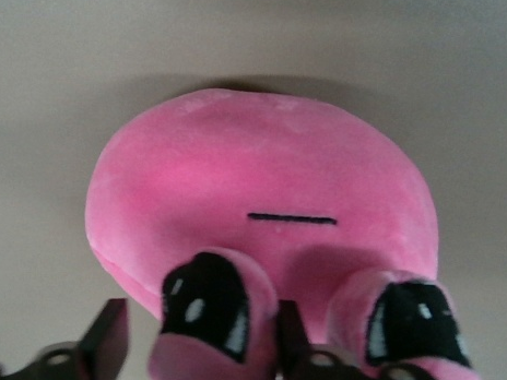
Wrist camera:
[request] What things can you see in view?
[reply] A pink plush toy, dark gripper jaws and a plain grey surface
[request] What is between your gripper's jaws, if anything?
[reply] Part of a pink plush toy
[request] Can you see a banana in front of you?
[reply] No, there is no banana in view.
[request] Distance of the toy at (256, 183) from the gripper fingertips (centimeters)? Digits only.
[reply] 6.5
